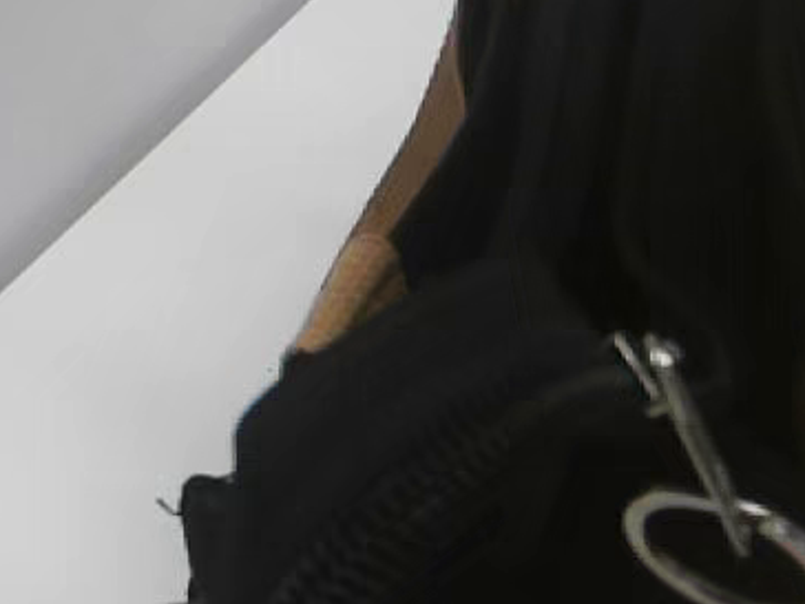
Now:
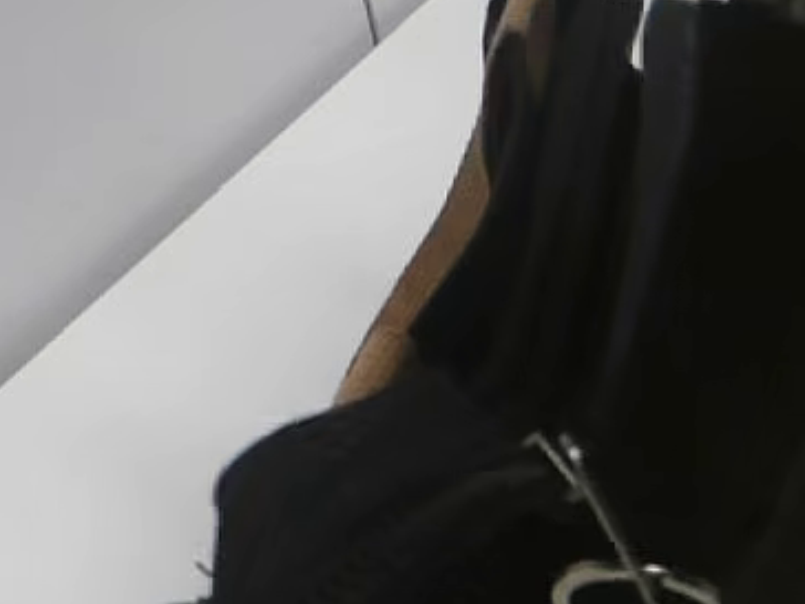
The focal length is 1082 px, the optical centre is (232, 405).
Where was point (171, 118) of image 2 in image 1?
[120, 55]
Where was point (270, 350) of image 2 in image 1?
[231, 293]
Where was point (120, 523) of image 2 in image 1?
[76, 477]
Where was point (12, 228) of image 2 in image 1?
out of view
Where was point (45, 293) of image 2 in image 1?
out of view
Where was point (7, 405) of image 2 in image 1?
out of view
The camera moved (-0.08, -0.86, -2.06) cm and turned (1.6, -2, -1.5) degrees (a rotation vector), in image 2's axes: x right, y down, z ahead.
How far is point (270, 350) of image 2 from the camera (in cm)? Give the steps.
In image 1: (231, 293)
Lens distortion: small
With the camera's turn undone = (231, 293) rotated by (-1.6, 2, 1.5) degrees = (271, 324)
Shift in y = 324 - 350 = -26 px
Pixels from centre = 324 - 405 = -81 px
Depth = (focal length · move down - pixels from centre · move ahead) / shift = (1082 · (-0.86) - (-81) · (-2.06)) / (-26) = (-930.52 - 166.86) / (-26) = -1097.38 / (-26) = 42.2 cm
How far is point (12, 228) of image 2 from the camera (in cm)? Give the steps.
In image 1: out of view, so can't triangulate
Depth by eye ≈ 50.9 cm
